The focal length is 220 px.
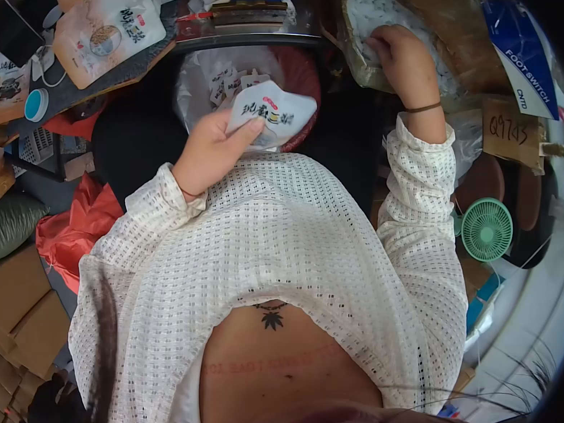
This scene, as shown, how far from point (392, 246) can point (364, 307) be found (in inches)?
6.27

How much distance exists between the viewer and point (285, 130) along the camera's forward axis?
266 mm

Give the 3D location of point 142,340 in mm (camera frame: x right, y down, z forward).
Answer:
(-119, 116, 144)

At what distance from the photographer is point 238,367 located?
0.162 m

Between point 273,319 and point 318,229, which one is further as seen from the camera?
point 318,229

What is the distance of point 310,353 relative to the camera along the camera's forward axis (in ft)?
0.585

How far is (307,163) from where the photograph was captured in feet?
1.280

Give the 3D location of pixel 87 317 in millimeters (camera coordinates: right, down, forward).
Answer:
(-223, 127, 164)

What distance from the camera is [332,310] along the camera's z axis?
0.625 feet

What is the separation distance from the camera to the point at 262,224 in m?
0.256

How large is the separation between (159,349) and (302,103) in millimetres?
276

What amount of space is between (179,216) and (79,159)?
3.219 feet

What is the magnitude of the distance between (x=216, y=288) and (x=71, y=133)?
0.540 metres

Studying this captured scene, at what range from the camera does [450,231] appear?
11.14 inches

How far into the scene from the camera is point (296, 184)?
35.4 centimetres

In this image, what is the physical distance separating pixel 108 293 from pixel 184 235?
0.435ft

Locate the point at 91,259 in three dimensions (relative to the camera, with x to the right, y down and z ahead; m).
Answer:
(-0.282, 0.073, 0.240)

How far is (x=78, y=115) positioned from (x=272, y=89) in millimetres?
653

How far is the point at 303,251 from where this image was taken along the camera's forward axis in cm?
22.1
